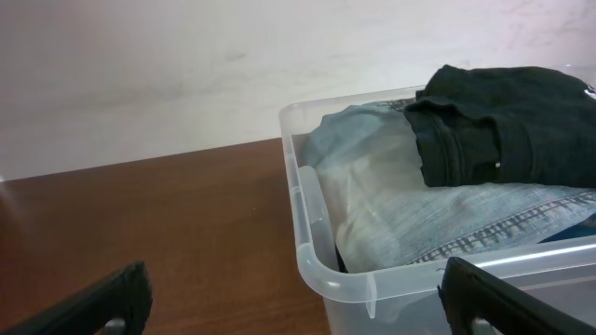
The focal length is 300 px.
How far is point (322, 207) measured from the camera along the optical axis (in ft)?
0.841

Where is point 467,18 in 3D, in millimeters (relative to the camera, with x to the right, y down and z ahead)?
(317, -284, 565)

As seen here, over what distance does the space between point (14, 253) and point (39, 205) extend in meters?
0.134

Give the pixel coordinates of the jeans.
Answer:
(438, 199)

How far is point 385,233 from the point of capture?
215 millimetres

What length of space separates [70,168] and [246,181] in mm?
417

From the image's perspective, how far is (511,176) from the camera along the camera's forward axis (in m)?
0.192

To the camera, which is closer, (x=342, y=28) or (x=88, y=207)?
(x=88, y=207)

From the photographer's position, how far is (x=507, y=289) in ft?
0.233

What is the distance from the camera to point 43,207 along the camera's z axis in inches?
19.80

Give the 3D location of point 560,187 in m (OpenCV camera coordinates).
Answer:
(0.163, 0.012, 0.188)

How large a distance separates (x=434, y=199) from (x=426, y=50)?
480 mm

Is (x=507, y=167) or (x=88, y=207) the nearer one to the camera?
(x=507, y=167)

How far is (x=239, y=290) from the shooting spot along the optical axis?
12.15 inches

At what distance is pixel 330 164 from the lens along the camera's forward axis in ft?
0.993

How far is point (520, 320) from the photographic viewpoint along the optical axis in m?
0.063

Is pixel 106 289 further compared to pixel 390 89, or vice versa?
pixel 390 89

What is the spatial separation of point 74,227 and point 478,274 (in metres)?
0.530
